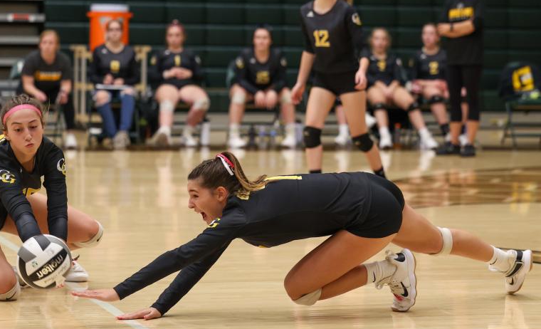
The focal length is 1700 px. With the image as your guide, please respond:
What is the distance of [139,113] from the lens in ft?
68.8

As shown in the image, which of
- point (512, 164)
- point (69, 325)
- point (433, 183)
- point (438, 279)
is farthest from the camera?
point (512, 164)

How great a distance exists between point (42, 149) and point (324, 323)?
1583 millimetres

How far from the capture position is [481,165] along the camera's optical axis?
16.9 metres

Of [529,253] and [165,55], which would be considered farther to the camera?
[165,55]

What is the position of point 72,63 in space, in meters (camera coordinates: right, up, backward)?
(-3.02, 1.54, -25.95)

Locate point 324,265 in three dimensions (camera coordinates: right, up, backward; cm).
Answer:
(20, -38, -635)

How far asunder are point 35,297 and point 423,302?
1.58m

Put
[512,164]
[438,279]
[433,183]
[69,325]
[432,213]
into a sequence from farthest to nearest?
[512,164] > [433,183] > [432,213] > [438,279] > [69,325]

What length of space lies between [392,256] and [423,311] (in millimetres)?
240

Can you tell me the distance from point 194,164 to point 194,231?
23.7 feet

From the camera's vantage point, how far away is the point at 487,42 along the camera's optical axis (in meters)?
27.5

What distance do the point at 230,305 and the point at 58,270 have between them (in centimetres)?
80

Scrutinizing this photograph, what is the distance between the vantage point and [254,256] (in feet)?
28.0

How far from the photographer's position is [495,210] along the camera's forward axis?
37.2 feet

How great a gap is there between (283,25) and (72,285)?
64.7 feet

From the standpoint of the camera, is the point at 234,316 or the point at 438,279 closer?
the point at 234,316

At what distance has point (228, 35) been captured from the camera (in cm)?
2646

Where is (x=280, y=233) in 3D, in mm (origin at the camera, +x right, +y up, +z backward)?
(35, -247, -6128)

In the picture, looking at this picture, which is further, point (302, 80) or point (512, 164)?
point (512, 164)

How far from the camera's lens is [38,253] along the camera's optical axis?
611 centimetres

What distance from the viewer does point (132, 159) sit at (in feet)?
58.4

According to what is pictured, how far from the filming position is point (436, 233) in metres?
6.62
